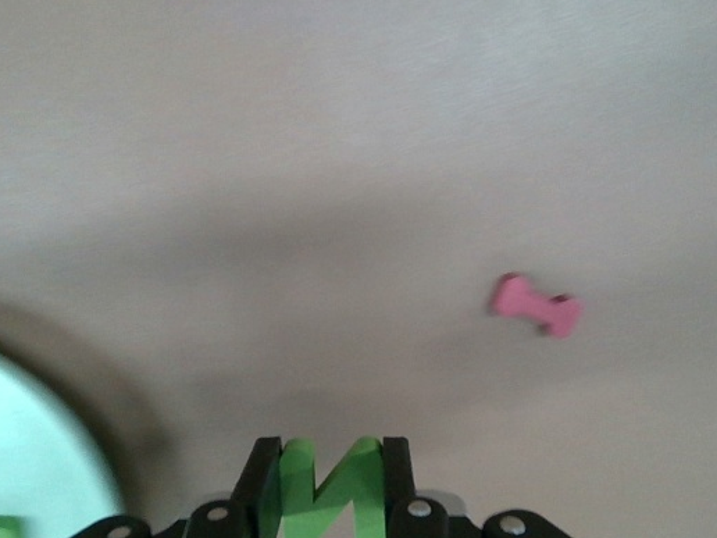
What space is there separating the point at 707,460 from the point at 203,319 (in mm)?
227

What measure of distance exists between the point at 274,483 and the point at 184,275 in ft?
0.353

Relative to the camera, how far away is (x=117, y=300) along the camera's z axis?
8.93 inches

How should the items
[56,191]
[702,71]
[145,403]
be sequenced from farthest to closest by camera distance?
1. [145,403]
2. [56,191]
3. [702,71]

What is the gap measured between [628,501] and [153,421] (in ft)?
0.707

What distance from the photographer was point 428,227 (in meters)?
0.212

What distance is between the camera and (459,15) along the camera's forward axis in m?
0.193

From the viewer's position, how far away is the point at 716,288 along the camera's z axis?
0.212m

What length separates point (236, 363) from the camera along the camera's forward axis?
231 mm

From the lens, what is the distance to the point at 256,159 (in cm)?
20.9

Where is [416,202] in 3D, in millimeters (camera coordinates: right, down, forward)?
(23, -26, 210)

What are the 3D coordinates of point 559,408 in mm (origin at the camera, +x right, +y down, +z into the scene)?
(86, 59, 228)

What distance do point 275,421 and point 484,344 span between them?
0.317ft

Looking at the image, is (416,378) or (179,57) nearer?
(179,57)

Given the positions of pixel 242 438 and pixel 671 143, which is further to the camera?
pixel 242 438

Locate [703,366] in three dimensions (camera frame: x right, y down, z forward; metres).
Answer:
(0.144, 0.041, 0.220)

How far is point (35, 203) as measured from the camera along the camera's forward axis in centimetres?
21.9

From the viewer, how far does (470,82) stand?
0.199m

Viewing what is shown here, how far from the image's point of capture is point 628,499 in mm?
237

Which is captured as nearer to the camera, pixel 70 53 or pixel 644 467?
pixel 70 53

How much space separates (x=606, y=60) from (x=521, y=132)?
3.9 centimetres

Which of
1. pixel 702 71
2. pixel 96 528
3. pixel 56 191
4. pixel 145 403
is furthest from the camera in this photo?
pixel 145 403

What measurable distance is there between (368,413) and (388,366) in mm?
24
